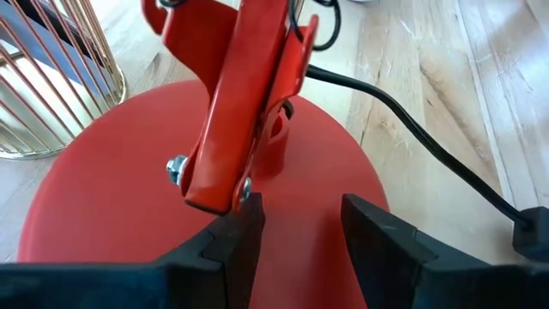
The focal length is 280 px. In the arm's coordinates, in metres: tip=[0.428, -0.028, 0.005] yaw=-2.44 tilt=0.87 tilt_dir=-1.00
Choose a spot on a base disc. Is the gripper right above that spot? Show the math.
Base disc: pixel (310, 189)
Spot straight below the gripper: (298, 211)
Offset right in the image ≈ 0.005 m
Offset up in the image ≈ 0.010 m
Image right, in the arm's axes = (cos(yaw), sin(yaw)) = (cos(-2.44), sin(-2.44)) = (-0.764, -0.645)
Image up, in the arm's axes = (-sin(yaw), cos(yaw)) = (0.645, -0.764)
Move = offset right · image right + offset up · image up = 0.005 · (-0.764, -0.645) + 0.010 · (0.645, -0.764) = (0.003, -0.011) m
Goal = tip + move = (0.428, -0.028) + (0.003, -0.011) = (0.431, -0.039) m
Distance to move = √(0.003² + (-0.011)²) = 0.011 m
Lined up (within 0.02 m)? 0.011 < 0.02, so yes
